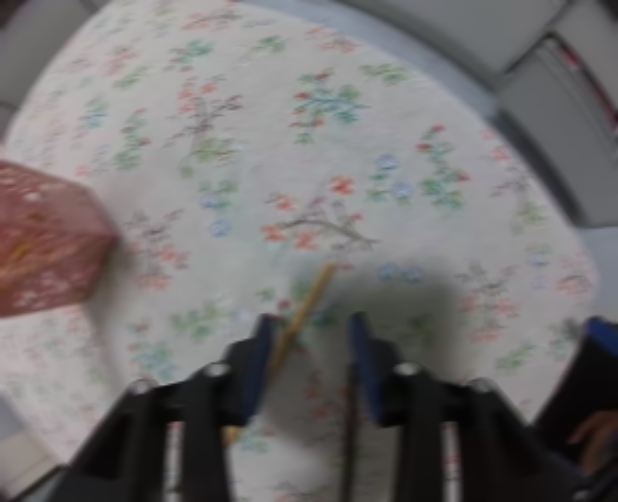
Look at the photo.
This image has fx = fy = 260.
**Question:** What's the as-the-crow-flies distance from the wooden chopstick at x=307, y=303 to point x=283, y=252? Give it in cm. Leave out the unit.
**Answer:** 2.7

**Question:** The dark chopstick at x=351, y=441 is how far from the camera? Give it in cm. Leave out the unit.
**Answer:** 11.9

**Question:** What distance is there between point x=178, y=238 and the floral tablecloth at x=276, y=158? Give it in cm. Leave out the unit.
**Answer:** 6.7

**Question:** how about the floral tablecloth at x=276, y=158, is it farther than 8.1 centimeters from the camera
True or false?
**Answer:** True.

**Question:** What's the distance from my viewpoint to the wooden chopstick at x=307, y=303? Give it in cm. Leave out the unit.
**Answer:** 12.2

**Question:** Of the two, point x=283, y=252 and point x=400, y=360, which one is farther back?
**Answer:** point x=283, y=252

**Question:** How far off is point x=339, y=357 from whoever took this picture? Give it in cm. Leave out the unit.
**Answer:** 12.1

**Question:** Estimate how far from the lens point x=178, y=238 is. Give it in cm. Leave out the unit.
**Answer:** 12.6

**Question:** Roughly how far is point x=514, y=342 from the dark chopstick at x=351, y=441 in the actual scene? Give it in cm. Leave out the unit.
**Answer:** 11.8

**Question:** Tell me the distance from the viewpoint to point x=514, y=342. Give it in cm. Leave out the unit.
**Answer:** 11.6

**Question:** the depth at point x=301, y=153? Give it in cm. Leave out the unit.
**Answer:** 12.4

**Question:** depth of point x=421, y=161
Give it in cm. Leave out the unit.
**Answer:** 12.1

